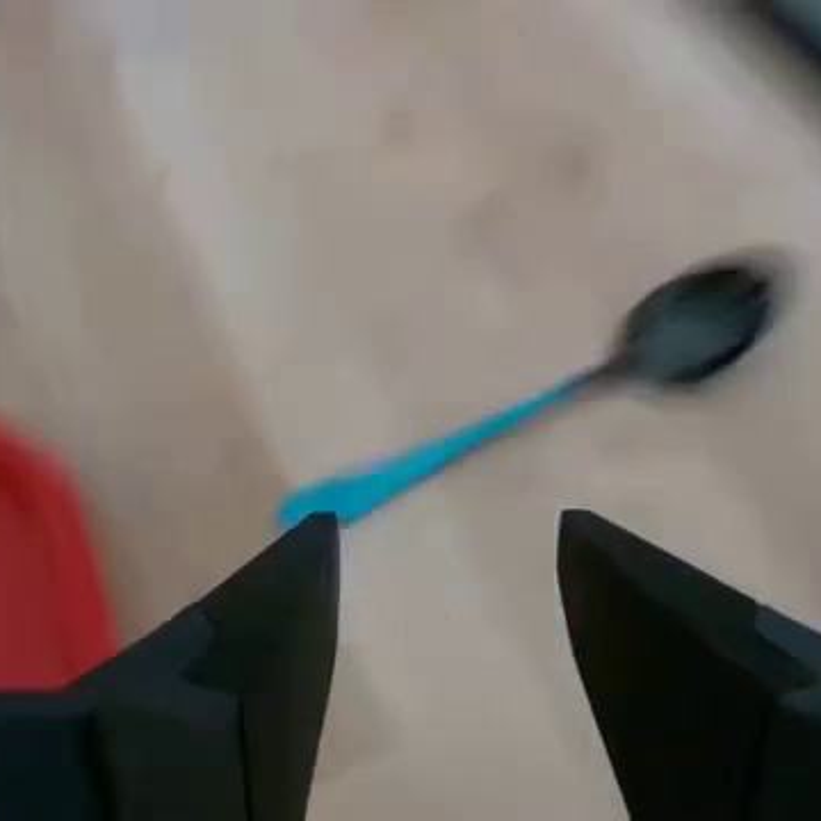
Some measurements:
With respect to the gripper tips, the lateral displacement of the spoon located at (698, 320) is 108 mm right.
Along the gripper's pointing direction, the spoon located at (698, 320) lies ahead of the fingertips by 168 mm.
